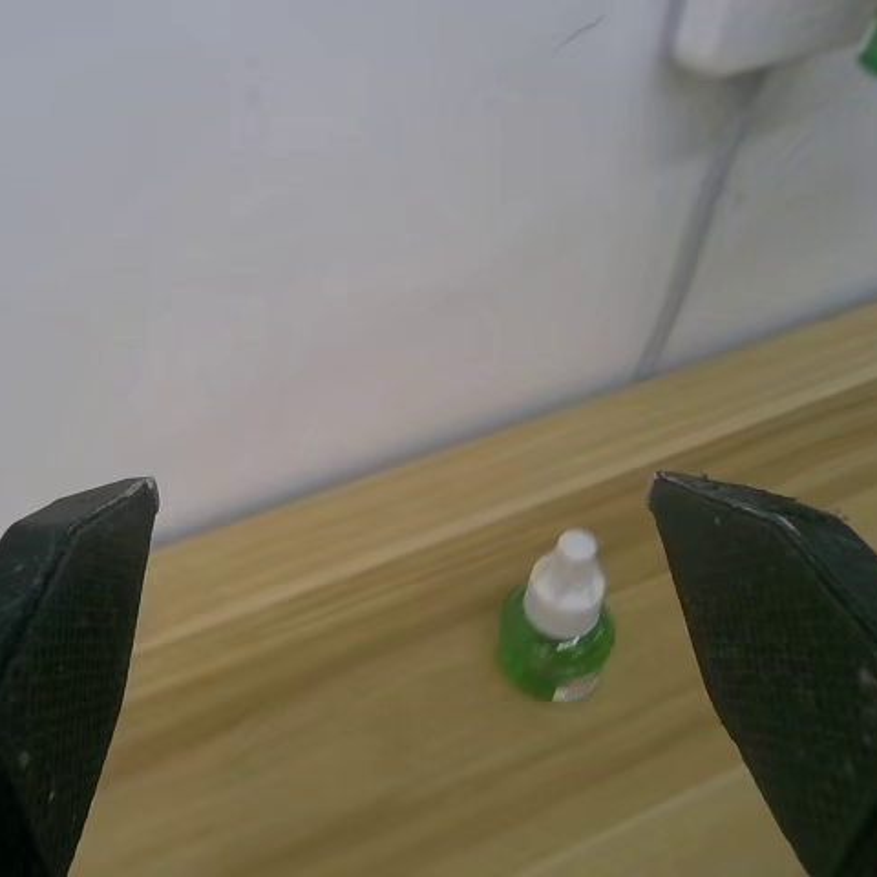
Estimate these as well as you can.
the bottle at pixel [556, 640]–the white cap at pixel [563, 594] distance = 0.024 m
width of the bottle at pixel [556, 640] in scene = 0.044 m
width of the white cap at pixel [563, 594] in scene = 0.027 m
